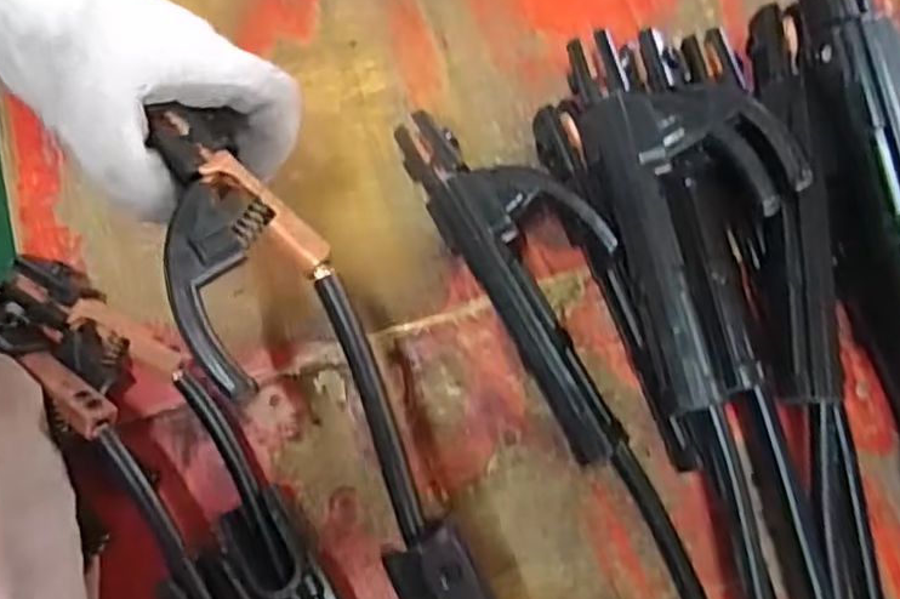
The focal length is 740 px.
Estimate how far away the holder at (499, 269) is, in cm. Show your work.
Edges: (413, 112), (617, 448)
Real size ~ 20.2 cm
Apparent size = sqrt((617 - 413)**2 + (448 - 112)**2) = 393 px
Distance = focal length * real size / apparent size = 740 * 20.2 / 393 = 38.0 cm
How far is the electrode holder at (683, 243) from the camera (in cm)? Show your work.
Edges: (644, 29), (802, 404)
Real size ~ 19.6 cm
Apparent size = sqrt((802 - 644)**2 + (404 - 29)**2) = 407 px
Distance = focal length * real size / apparent size = 740 * 19.6 / 407 = 35.6 cm
